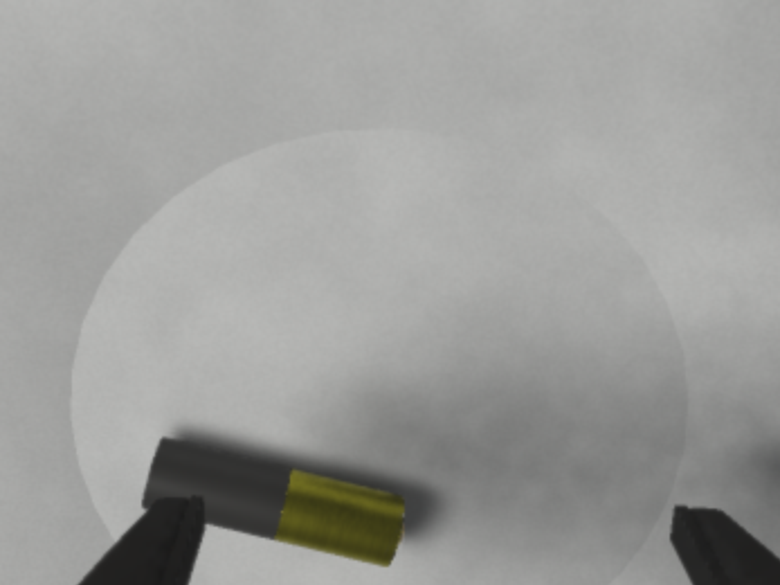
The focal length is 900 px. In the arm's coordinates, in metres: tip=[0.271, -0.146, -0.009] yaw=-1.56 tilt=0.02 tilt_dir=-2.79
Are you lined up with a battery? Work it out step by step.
Battery: pixel (279, 502)
Where the gripper would land: (423, 401)
Error right in the picture ~ -0.028 m
Error up in the picture ~ -0.016 m
Picture right, in the arm's axes = (cos(yaw), sin(yaw)) = (cos(-1.56), sin(-1.56)) = (0.011, -1.000)
Picture up, in the arm's axes = (-sin(yaw), cos(yaw)) = (1.000, 0.011)
Move = error right * picture right + error up * picture up = -0.028 * (0.011, -1.000) + (-0.016) * (1.000, 0.011) = (-0.016, 0.028) m
Target = tip + move = (0.271, -0.146) + (-0.016, 0.028) = (0.255, -0.118) m
Length of the move = sqrt((-0.016)**2 + 0.028**2) = 0.032 m
Lined up (within 0.02 m)? 0.032 >= 0.02, so no
